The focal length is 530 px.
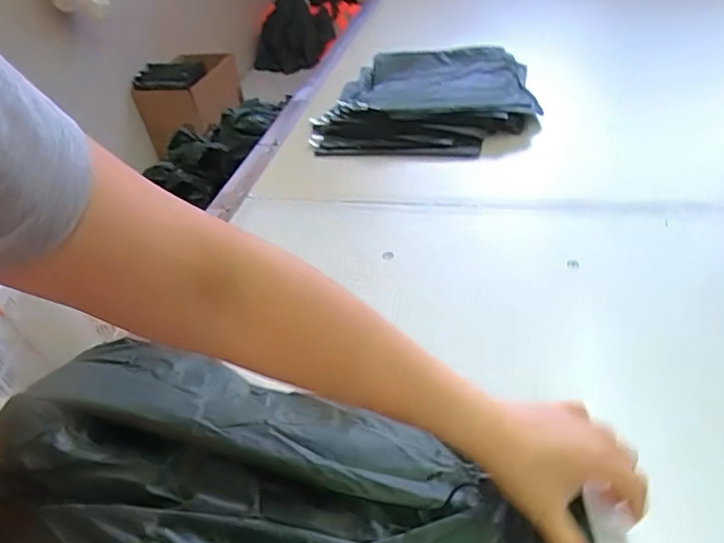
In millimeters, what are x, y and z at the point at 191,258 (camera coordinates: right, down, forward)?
(-96, -7, 303)

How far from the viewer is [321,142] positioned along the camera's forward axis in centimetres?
89.2

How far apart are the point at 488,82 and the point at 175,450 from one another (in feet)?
2.786

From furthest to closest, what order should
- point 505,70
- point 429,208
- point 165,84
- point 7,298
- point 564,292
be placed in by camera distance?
1. point 165,84
2. point 7,298
3. point 505,70
4. point 429,208
5. point 564,292

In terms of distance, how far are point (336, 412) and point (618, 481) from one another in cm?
22.2

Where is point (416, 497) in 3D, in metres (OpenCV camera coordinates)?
(0.040, 0.167, 0.388)

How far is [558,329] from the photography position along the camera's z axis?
0.628 meters

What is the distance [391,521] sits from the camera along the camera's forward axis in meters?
0.383

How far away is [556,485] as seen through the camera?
1.111 ft

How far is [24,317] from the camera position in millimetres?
1444

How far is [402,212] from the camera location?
0.728m

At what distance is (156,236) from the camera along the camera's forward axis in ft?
0.967

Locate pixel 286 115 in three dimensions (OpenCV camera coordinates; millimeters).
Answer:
(-151, -313, 1067)

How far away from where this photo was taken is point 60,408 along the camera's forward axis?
0.435 meters

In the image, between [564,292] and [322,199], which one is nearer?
[564,292]

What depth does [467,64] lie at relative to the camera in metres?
1.026

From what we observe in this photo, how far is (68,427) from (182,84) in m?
2.189

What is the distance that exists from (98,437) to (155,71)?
2273 mm

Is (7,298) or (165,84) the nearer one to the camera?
(7,298)

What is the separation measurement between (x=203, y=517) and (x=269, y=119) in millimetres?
1368

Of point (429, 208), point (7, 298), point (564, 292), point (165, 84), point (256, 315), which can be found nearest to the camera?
point (256, 315)

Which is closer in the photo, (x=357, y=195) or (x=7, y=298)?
(x=357, y=195)

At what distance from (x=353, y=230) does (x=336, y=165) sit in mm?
186
